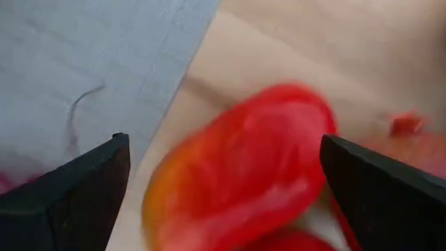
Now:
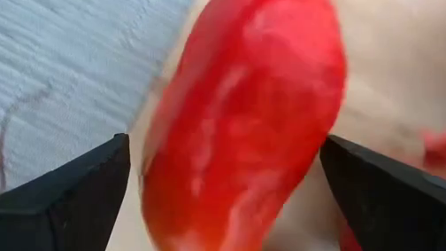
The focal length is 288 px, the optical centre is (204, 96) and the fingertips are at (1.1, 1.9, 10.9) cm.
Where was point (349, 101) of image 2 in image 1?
[335, 91]
